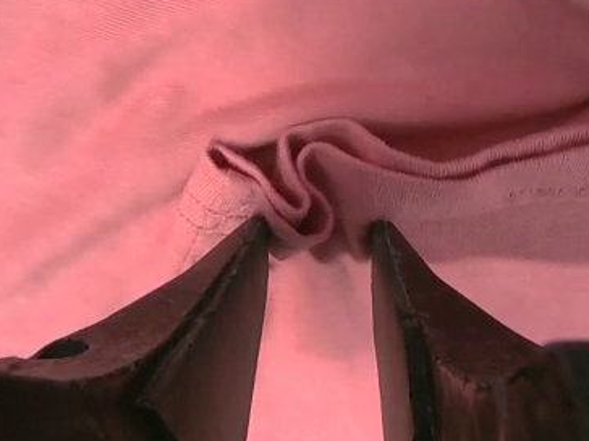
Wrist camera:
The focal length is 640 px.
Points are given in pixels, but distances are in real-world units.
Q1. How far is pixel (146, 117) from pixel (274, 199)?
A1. Approximately 3.5cm.

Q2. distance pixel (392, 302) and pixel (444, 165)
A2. Straight line: 4.8cm.

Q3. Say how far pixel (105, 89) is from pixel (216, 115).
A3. roughly 2.5cm

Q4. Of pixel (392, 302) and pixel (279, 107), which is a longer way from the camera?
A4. Pixel (279, 107) is the more distant one.

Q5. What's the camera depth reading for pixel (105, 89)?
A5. Estimated at 14.3cm.

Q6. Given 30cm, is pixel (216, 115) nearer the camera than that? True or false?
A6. true

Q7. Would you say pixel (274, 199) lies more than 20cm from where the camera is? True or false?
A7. false

